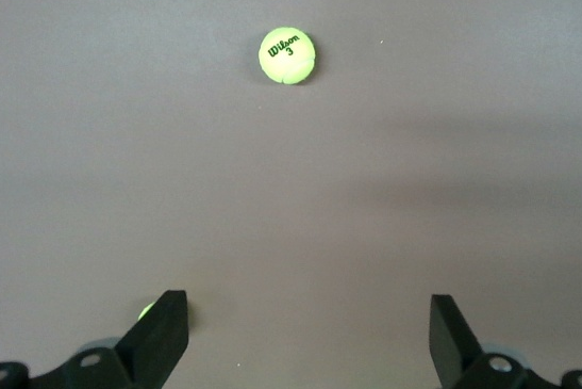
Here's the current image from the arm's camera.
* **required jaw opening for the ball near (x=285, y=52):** 0.066 m
